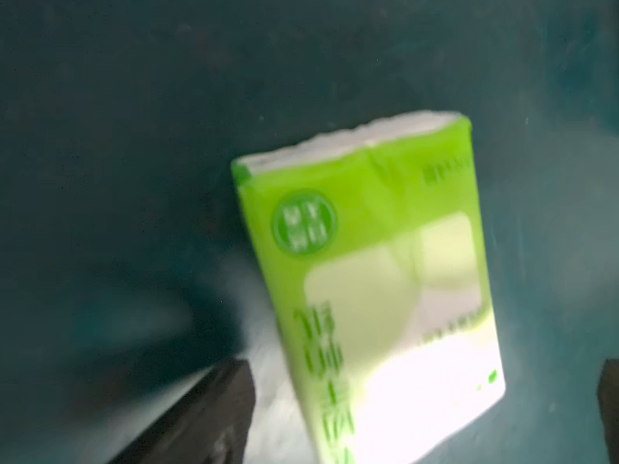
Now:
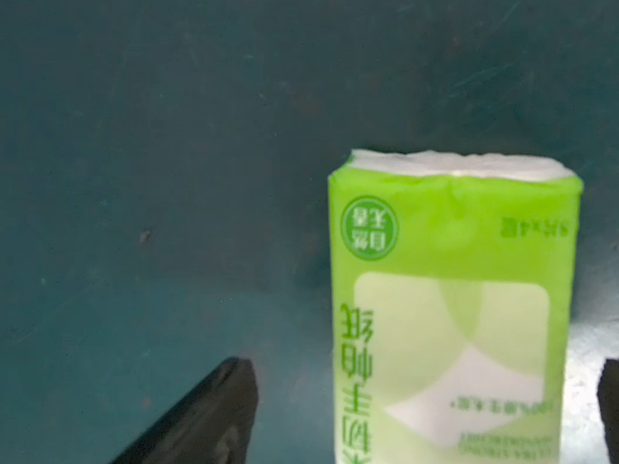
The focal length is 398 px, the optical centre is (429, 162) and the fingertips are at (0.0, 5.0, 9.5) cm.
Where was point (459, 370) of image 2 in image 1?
[419, 313]
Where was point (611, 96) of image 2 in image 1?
[494, 77]
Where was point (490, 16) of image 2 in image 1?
out of view
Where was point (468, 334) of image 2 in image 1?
[418, 278]
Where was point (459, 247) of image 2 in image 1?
[393, 207]
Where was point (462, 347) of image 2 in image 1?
[417, 292]
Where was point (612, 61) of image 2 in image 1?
[496, 49]
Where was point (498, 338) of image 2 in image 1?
[441, 270]
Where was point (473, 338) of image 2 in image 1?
[423, 280]
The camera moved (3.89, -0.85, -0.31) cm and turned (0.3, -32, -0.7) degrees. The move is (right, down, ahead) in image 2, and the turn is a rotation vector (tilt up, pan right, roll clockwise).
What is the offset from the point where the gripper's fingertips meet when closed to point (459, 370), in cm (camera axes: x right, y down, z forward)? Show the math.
Same point in image 1: (419, 313)
Lens distortion: small
Corrected for the turn = (419, 313) rotated by (-0.3, 32, 0.7) degrees = (662, 341)
Disparity in x = 662 - 459 = 203 px
Pixels from centre = 662 - 429 = 233 px
Depth = (focal length × move right - pixels from centre × move ahead) / disparity = (398 × 3.89 - 233 × (-0.31)) / 203 = (1548.22 - (-72.23)) / 203 = 1620.45 / 203 = 8.0 cm
Right of the camera ≈ 0.6 cm
Down from the camera ≈ 3.9 cm
Offset = (right, down, depth) - fingertips = (0.6, 3.9, 8.0) - (0.0, 5.0, 9.5) = (0.6, -1.1, -1.5) cm
Would closing now pinch that exact spot? maybe
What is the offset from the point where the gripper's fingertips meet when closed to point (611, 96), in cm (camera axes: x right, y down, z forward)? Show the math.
Same point in image 1: (494, 77)
Lens distortion: small
Corrected for the turn = (494, 77) rotated by (-0.3, 32, 0.7) degrees = (780, 56)
Disparity in x = 780 - 611 = 169 px
Pixels from centre = 780 - 429 = 351 px
Depth = (focal length × move right - pixels from centre × move ahead) / disparity = (398 × 3.89 - 351 × (-0.31)) / 169 = (1548.22 - (-108.81)) / 169 = 1657.03 / 169 = 9.8 cm
Right of the camera = (x - centre x) × depth / focal length = (611 - 429) × 9.8 / 398 = 4.5 cm
Down from the camera = (y - centre y) × depth / focal length = (96 - 162) × 9.8 / 398 = -1.6 cm
Offset = (right, down, depth) - fingertips = (4.5, -1.6, 9.8) - (0.0, 5.0, 9.5) = (4.5, -6.6, 0.3) cm
Would closing now pinch that exact spot? no
